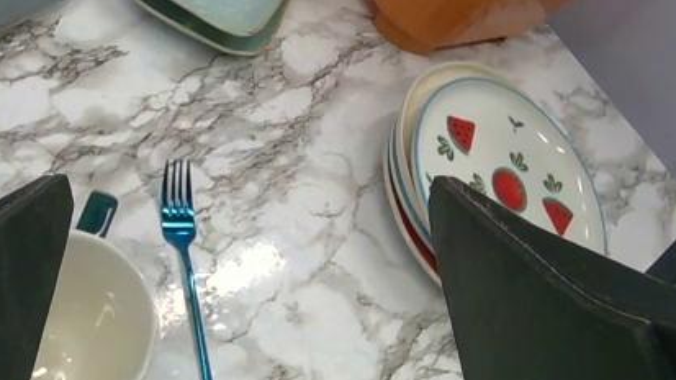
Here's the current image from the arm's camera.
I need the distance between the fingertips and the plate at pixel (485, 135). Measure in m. 0.442 metres.
